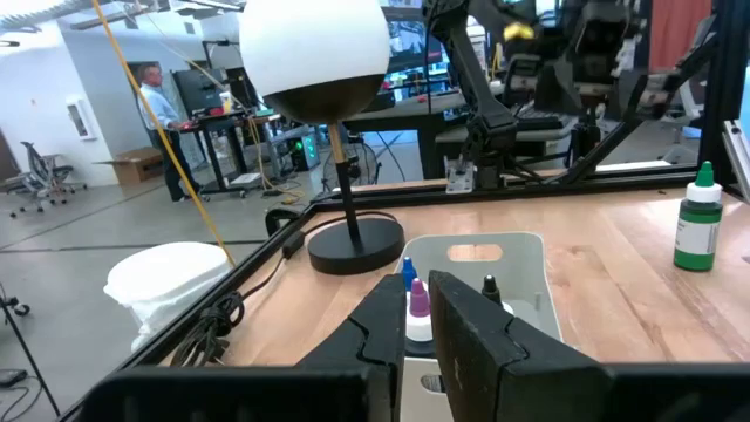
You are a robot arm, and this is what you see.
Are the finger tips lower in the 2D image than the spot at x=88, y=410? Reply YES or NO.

NO

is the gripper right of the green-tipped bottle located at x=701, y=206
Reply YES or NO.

NO

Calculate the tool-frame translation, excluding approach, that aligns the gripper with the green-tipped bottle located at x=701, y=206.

right by 33 centimetres / down by 7 centimetres

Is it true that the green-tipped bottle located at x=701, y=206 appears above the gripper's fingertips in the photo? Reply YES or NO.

YES

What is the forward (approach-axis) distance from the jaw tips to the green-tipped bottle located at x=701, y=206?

28 centimetres

